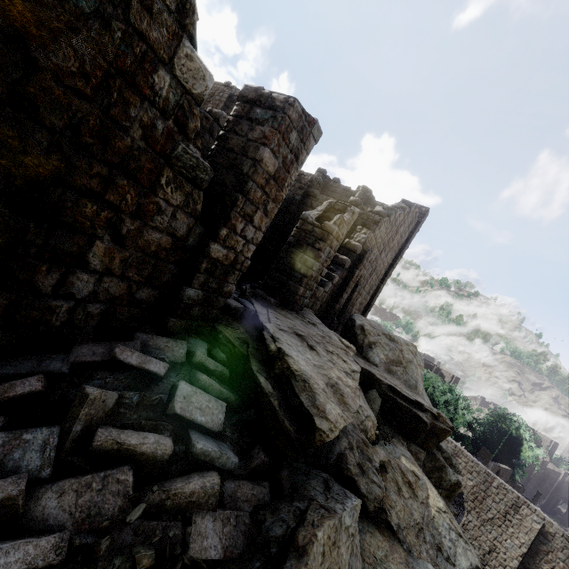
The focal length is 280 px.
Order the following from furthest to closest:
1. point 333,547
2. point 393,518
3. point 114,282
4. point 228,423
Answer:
1. point 393,518
2. point 228,423
3. point 114,282
4. point 333,547

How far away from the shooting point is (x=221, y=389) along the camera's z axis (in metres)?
4.93

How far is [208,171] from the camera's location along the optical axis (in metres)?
4.77

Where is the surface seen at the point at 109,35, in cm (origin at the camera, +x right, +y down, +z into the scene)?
(-185, -263, 301)

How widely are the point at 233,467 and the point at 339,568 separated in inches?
72.5

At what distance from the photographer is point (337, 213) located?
1055 centimetres

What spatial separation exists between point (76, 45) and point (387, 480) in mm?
8940

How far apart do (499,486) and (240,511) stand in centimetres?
2822

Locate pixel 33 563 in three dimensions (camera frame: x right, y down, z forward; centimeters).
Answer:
(-202, 225, 229)

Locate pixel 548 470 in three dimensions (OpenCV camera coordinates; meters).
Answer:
(55.40, 39.02, 59.59)

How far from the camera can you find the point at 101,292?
4.34 m

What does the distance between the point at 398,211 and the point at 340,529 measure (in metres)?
15.6

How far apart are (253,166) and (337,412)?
4574 millimetres

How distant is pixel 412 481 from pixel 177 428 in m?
5.90

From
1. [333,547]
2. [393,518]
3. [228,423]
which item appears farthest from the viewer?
[393,518]

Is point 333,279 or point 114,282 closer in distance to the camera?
point 114,282

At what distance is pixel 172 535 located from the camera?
2891 mm

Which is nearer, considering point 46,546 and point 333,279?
point 46,546

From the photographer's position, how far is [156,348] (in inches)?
194

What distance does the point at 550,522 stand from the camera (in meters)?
19.4

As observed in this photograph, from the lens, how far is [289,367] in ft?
17.4

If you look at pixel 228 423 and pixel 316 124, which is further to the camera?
pixel 316 124

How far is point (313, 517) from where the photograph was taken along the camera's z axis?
150 inches
